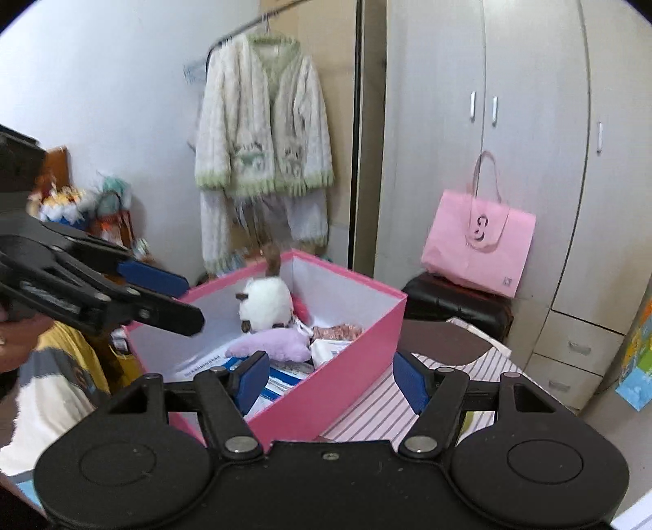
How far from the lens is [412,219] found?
3.406ft

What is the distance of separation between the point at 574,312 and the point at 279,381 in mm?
991

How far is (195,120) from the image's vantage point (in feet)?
4.302

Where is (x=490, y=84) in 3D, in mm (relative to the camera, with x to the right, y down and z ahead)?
(499, -631, 685)

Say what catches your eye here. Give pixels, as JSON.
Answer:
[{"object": "lilac soft toy", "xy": [270, 347]}]

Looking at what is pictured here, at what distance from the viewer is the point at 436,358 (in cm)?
46.2

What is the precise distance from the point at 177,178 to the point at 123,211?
359 millimetres

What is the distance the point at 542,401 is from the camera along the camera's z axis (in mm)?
67

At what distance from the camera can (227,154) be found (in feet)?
3.047

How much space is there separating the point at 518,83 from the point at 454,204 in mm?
470

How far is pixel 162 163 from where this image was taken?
1.282 m

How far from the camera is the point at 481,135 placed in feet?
2.558

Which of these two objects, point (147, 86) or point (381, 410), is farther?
point (147, 86)

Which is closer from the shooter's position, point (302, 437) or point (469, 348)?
point (302, 437)

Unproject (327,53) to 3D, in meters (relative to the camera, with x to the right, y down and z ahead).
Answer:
(-0.009, -1.025, 1.037)

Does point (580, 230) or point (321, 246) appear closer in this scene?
point (580, 230)

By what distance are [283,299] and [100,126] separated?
1.383 metres

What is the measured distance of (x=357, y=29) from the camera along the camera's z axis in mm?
648
